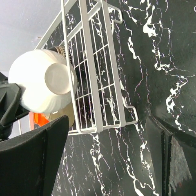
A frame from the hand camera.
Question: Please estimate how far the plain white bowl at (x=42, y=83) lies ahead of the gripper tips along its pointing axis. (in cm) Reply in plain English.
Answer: Only counting the approach direction, the plain white bowl at (x=42, y=83) is forward of the fingertip plane by 9.8 cm.

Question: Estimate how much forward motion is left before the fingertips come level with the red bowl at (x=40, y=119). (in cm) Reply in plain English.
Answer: The approach-axis offset between the TCP and the red bowl at (x=40, y=119) is 19.0 cm.

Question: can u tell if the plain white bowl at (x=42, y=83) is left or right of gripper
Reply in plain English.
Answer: Horizontally, the plain white bowl at (x=42, y=83) is offset from the gripper to the left.

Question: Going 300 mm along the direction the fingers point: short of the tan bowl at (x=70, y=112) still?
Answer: no

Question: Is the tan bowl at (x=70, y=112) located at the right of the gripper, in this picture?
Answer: no

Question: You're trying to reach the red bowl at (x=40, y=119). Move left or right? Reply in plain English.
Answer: The red bowl at (x=40, y=119) is positioned to the gripper's left.

